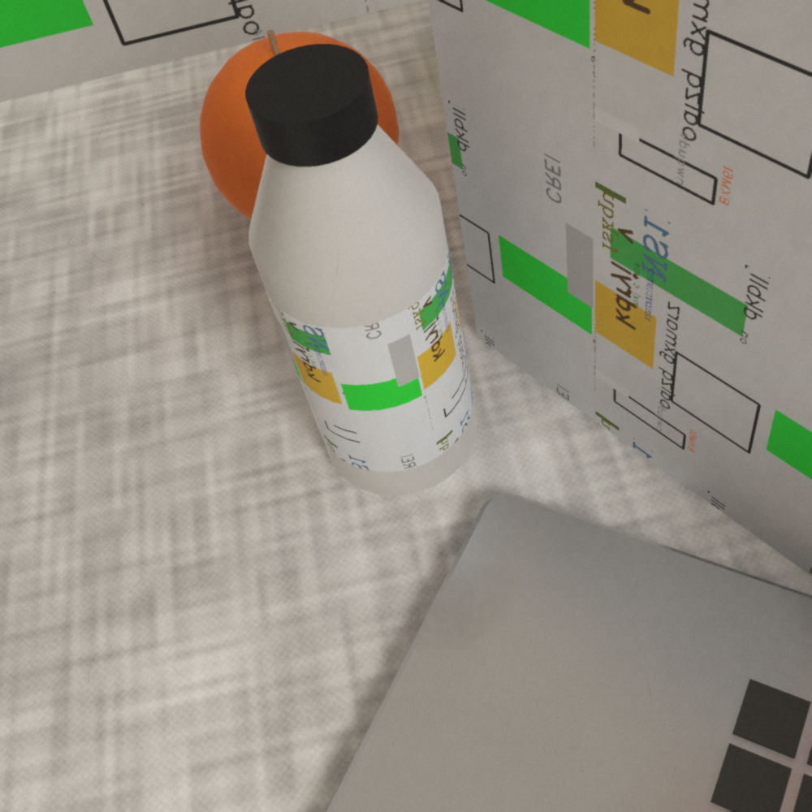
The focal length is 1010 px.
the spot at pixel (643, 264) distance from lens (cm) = 26.7
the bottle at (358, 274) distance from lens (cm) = 25.8
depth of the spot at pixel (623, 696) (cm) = 27.8
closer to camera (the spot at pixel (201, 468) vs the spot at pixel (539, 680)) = spot at pixel (539, 680)
